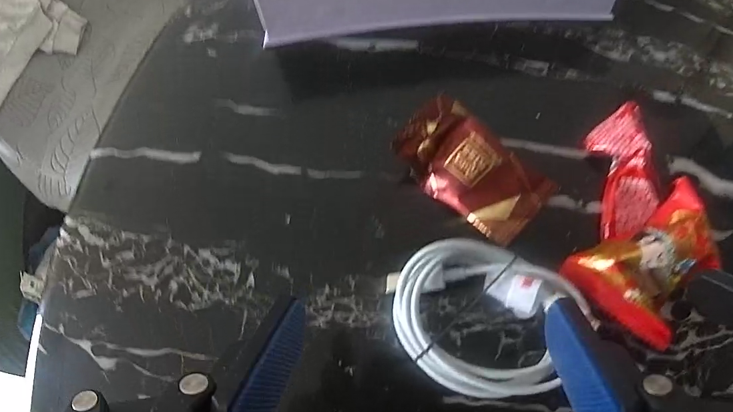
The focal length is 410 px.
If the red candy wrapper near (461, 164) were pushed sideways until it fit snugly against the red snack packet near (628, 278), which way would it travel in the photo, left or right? Right.
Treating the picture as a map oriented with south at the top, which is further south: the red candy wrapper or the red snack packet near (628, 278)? The red candy wrapper.
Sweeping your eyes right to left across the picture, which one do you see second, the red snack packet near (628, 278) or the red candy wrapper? The red candy wrapper.
